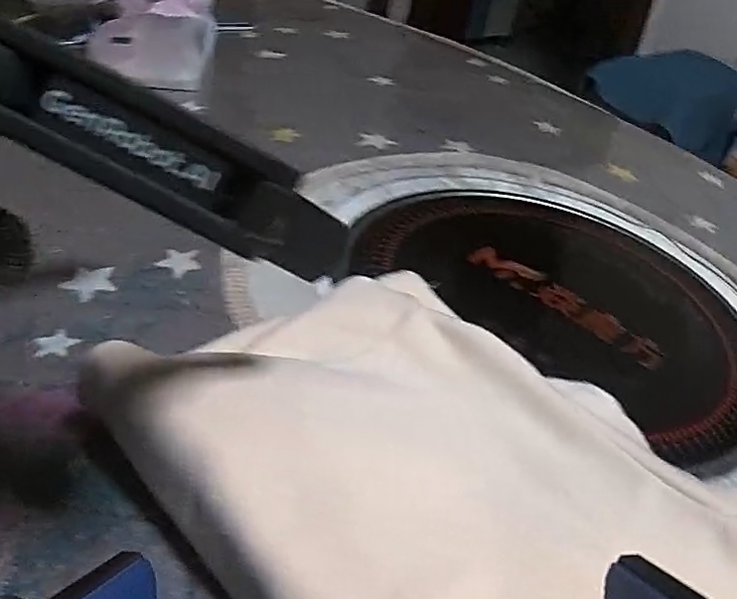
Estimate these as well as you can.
the point at (392, 16) vs the point at (253, 340), which is further away

point at (392, 16)

what depth is the point at (660, 66) at
I need it in millimetres.

1512

Determine whether the point at (595, 560) is located at a distance greater than 140 millimeters from the camera.

Yes

Can you tell how far the point at (645, 275) is from the camera? I need it in millimetres.

416

Report the depth value at the point at (514, 431). I need it in millimetres.

256

